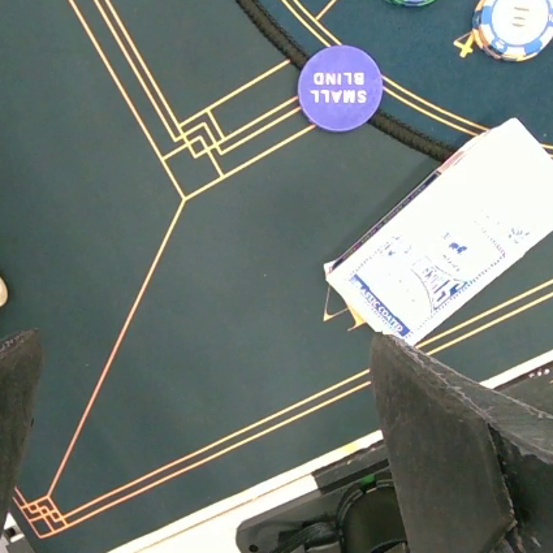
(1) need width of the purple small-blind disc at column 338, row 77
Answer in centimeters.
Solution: 4.7
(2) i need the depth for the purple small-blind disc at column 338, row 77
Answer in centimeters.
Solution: 31.3
